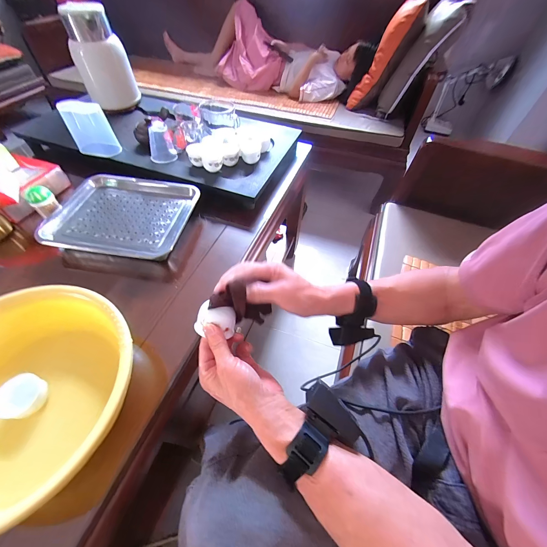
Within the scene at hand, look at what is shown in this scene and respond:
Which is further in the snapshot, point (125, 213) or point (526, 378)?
point (125, 213)

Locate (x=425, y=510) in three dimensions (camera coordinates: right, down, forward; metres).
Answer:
(0.155, 0.242, 0.266)

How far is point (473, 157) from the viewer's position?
28.06 inches

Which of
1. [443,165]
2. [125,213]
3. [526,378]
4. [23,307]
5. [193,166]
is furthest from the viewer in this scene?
[443,165]

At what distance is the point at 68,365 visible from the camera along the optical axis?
16.03 inches

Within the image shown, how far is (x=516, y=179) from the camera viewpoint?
2.372 ft

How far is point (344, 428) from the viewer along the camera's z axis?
305 millimetres

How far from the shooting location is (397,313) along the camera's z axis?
1.335 feet

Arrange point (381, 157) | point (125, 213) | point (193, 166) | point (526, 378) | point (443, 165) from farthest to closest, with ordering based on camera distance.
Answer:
1. point (381, 157)
2. point (443, 165)
3. point (193, 166)
4. point (125, 213)
5. point (526, 378)

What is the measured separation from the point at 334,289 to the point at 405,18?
1397mm

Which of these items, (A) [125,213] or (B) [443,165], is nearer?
(A) [125,213]

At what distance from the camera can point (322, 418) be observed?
0.303 m

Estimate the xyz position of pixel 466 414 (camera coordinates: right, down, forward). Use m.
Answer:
(0.219, 0.160, 0.296)

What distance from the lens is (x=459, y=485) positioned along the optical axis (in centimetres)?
29.3

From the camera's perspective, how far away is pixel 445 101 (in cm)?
185.3

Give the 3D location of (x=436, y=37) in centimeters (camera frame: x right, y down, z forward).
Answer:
(66.4, -96.3, 106.4)

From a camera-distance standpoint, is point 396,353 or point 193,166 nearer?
point 396,353

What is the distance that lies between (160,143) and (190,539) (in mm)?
766

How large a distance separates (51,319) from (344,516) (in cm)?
47.4

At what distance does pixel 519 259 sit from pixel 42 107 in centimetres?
284.8

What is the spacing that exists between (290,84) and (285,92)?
0.047 meters

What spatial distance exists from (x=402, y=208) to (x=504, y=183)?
262mm

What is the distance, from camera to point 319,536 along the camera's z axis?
0.272 m
